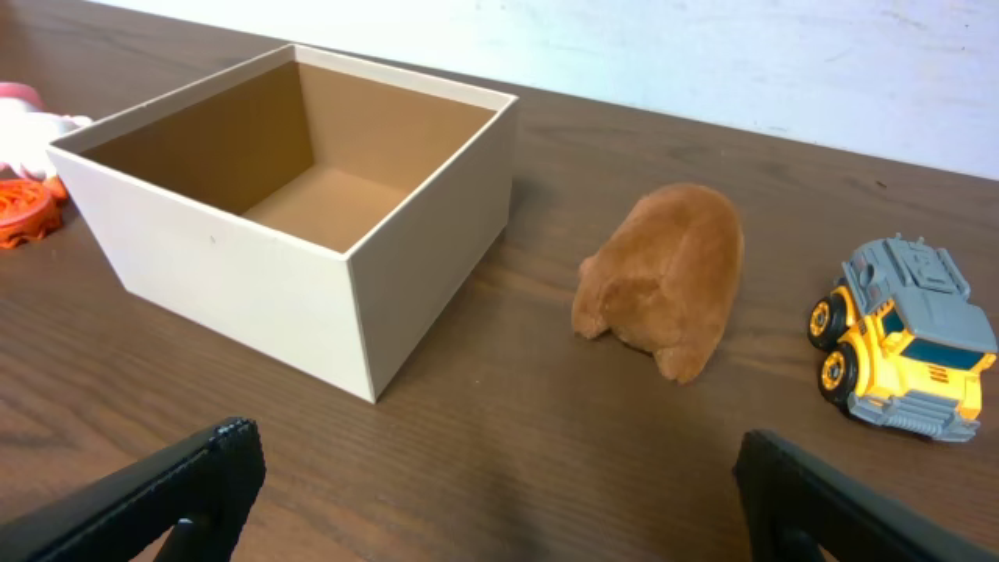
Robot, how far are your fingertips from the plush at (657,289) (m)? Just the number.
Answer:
0.193
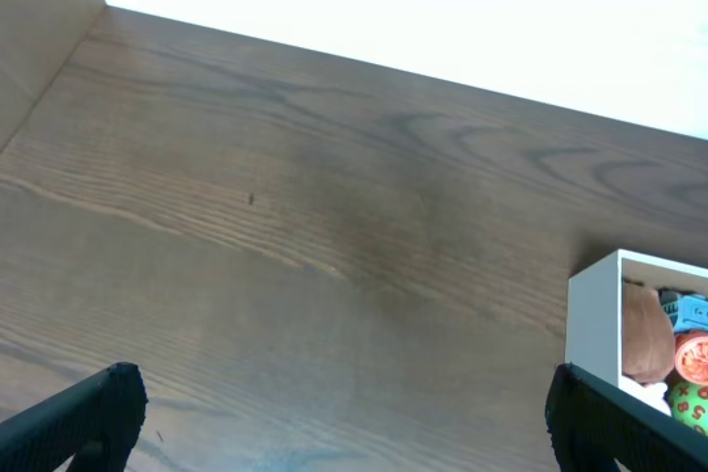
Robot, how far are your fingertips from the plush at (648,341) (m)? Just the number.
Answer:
0.449
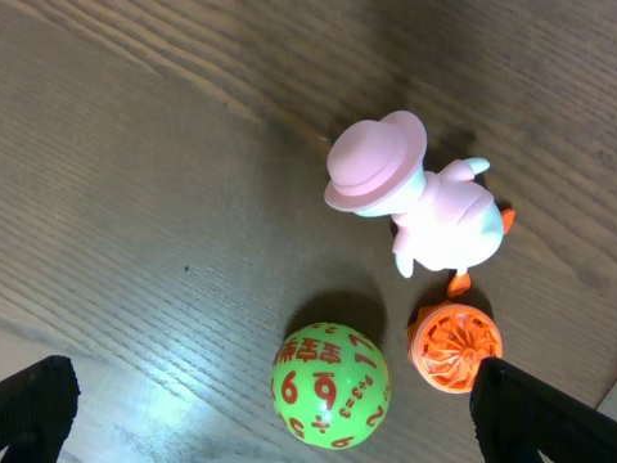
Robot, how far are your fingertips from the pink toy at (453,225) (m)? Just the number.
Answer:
0.166
